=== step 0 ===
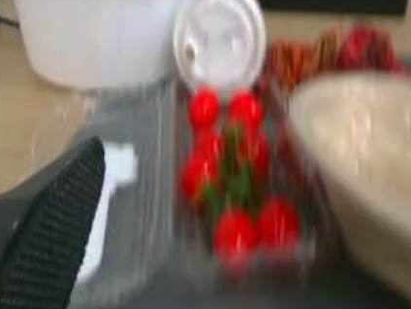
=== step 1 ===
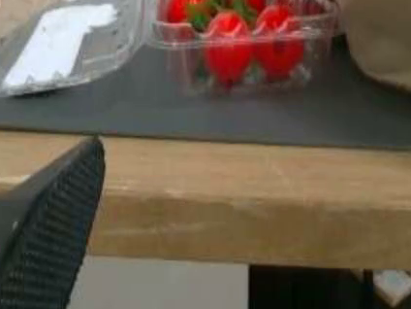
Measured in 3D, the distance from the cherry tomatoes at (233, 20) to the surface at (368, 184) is 9.8 cm.
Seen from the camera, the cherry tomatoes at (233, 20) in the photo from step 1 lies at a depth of 24.0 cm.
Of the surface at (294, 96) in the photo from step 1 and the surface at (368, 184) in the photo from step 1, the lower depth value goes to the surface at (368, 184) in the photo from step 1.
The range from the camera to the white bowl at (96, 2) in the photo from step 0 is 44.1 cm.
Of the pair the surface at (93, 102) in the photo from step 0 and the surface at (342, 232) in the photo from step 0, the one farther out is the surface at (93, 102) in the photo from step 0.
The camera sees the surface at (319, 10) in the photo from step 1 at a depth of 25.5 cm.
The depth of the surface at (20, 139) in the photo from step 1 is 21.3 cm.
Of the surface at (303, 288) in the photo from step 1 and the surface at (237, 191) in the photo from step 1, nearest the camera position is the surface at (237, 191) in the photo from step 1.
